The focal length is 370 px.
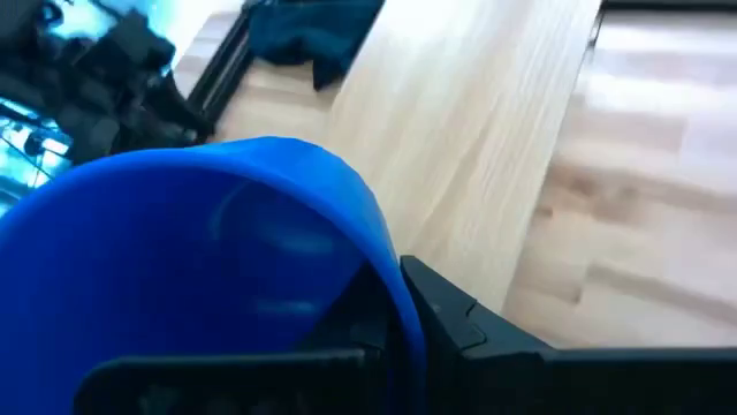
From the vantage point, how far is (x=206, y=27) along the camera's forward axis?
2.412 feet

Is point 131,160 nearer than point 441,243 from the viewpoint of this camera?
Yes

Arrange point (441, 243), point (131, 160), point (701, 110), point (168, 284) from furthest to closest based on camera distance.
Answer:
1. point (701, 110)
2. point (441, 243)
3. point (168, 284)
4. point (131, 160)

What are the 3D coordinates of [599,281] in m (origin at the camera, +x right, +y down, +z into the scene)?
(0.223, 0.070, 0.357)

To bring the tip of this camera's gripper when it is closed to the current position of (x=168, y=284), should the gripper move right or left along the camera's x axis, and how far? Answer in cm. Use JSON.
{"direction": "left", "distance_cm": 8.1}

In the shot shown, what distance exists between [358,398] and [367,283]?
4.8 cm

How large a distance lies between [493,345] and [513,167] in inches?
9.39

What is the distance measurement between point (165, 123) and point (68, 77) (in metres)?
0.095

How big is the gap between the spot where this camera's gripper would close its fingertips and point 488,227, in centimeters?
17.2

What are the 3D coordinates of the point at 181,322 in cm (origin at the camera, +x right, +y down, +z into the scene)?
(-6.7, 4.1, 13.4)

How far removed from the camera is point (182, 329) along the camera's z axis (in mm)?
133

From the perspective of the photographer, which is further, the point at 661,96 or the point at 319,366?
the point at 661,96

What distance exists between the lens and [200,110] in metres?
0.620

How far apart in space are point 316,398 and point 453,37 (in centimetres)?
36.1

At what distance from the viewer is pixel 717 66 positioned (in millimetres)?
396

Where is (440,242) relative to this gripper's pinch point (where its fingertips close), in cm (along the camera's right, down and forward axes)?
(4.3, 0.6, 16.3)

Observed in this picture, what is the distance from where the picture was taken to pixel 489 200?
0.272 m

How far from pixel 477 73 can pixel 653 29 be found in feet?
0.940

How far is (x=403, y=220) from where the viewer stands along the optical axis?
289mm

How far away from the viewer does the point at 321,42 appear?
1.830 feet

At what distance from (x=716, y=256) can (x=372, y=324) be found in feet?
1.358

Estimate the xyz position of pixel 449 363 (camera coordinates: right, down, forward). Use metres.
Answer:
(0.015, 0.028, 0.066)

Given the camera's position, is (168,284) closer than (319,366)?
No

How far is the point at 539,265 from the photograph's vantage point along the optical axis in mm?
381

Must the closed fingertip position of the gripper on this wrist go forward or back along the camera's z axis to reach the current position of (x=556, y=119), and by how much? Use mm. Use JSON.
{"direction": "forward", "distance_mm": 169}

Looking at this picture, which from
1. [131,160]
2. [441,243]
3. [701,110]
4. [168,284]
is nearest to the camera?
[131,160]

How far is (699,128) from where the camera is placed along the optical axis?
14.91 inches
